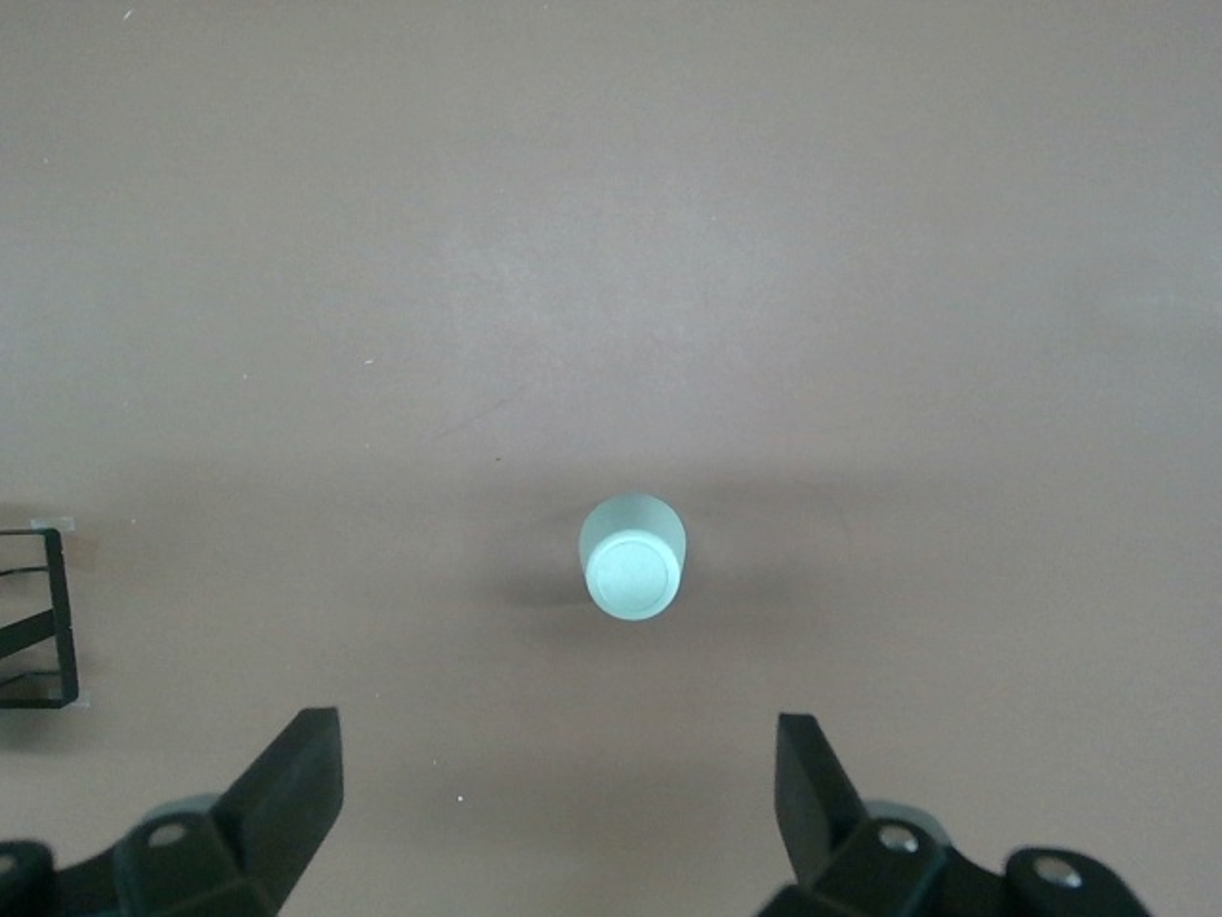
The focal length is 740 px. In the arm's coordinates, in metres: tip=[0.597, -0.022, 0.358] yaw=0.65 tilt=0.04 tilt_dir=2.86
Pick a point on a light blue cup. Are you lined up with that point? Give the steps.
Light blue cup: at (634, 539)
Spot straight below the gripper: (607, 508)
Offset right in the picture ~ 0.018 m
Offset up in the picture ~ -0.010 m
Picture right, in the arm's axes = (cos(yaw), sin(yaw)) = (cos(0.65), sin(0.65)) = (0.796, 0.605)
Picture up, in the arm's axes = (-sin(yaw), cos(yaw)) = (-0.605, 0.796)
Move = offset right * picture right + offset up * picture up = 0.018 * (0.796, 0.605) + (-0.010) * (-0.605, 0.796) = (0.020, 0.003) m
Goal = tip + move = (0.597, -0.022) + (0.020, 0.003) = (0.617, -0.019) m
Distance to move = sqrt(0.020**2 + 0.003**2) = 0.02022 m
Lined up (within 0.02 m)? 0.02022 >= 0.02, so no
